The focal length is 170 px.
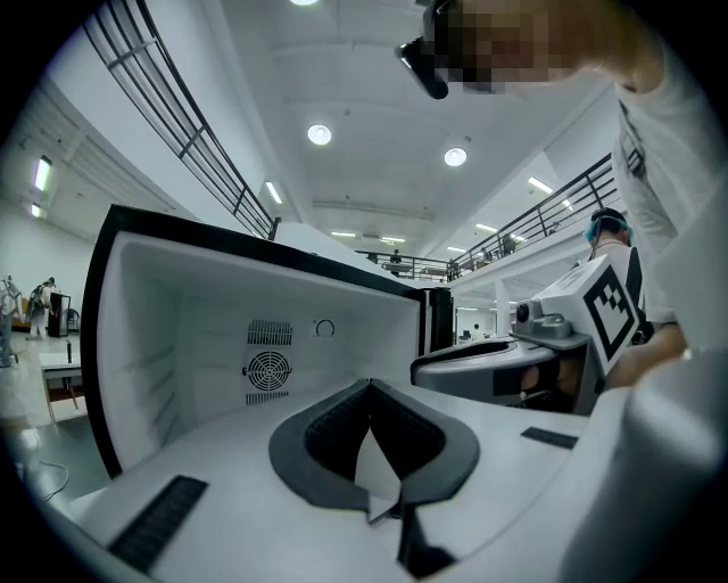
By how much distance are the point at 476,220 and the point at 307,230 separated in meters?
6.004

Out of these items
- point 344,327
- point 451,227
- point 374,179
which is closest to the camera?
point 344,327

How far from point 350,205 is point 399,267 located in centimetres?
292.7

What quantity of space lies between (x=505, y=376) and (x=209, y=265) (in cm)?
24.3

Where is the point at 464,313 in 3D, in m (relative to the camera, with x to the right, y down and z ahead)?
(4.186, 0.813, 6.877)

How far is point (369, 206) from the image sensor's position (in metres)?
5.966

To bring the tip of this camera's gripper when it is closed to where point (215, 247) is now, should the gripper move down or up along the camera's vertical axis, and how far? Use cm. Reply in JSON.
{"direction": "up", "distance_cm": 9.1}

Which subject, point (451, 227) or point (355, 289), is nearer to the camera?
point (355, 289)

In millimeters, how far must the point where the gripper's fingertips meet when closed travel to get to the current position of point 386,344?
202

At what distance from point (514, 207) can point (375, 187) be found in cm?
488.3

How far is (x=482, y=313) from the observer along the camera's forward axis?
6460 mm

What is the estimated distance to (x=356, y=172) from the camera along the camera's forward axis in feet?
14.750

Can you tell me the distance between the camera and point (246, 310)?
0.276 m

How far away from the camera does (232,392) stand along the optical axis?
24.3 cm

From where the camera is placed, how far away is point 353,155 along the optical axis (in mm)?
3918

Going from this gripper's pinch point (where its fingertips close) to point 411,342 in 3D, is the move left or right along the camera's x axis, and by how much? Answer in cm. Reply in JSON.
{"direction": "right", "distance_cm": 6.2}

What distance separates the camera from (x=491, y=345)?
0.488 ft

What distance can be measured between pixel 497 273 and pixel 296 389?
475.0cm

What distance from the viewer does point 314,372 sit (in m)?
0.350

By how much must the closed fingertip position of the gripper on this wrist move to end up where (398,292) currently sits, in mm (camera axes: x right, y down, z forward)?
(37, -58, 137)

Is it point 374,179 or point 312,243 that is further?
point 374,179

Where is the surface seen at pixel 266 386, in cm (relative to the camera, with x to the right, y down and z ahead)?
(-19.2, 17.5, 27.9)

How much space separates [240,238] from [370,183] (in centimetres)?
591.3

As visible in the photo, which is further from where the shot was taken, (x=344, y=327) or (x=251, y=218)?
(x=251, y=218)

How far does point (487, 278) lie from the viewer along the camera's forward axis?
3.988 m

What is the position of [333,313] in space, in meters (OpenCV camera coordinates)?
(-0.079, 0.044, 0.394)

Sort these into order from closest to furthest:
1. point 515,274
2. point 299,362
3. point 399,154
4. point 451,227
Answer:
point 299,362, point 515,274, point 399,154, point 451,227
